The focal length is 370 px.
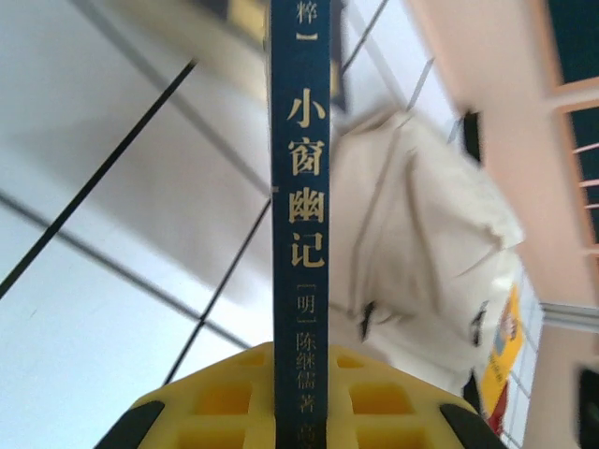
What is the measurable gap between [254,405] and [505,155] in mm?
623

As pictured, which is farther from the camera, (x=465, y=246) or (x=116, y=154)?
(x=465, y=246)

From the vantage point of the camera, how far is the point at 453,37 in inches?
17.96

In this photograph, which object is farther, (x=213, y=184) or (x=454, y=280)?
(x=454, y=280)

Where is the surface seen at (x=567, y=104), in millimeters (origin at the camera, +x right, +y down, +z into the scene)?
(344, -156, 467)

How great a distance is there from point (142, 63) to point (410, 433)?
0.723 ft

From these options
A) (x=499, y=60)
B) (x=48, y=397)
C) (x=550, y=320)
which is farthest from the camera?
(x=550, y=320)

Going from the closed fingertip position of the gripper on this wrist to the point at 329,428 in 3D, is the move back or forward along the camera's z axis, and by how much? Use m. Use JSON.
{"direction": "back", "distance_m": 0.033}

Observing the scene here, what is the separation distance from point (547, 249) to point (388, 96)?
0.544 metres

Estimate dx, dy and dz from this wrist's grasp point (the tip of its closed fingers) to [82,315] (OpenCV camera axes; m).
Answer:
(-0.111, 0.011, 0.093)

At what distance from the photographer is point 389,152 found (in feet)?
1.042

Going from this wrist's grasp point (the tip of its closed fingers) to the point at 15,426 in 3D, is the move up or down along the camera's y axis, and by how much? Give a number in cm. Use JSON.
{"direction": "down", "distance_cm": 5.7}

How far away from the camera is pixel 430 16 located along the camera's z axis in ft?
1.455

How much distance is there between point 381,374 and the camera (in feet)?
0.244

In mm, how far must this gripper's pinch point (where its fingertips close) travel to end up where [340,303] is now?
201

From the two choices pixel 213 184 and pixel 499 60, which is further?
pixel 499 60

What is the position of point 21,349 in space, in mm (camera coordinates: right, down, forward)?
(-127, 57, 169)

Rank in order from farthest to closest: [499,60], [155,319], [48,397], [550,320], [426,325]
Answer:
[550,320] → [499,60] → [426,325] → [155,319] → [48,397]

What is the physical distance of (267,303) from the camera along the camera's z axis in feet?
0.887

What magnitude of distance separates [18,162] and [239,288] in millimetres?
142

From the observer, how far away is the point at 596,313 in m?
0.808

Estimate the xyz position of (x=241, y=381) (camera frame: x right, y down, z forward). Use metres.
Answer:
(-0.011, 0.030, 0.072)

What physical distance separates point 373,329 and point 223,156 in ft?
0.619

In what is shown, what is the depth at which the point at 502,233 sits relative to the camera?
0.455 m

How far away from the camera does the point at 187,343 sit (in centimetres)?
22.7

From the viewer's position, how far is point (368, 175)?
0.303m

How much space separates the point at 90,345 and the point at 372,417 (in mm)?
178
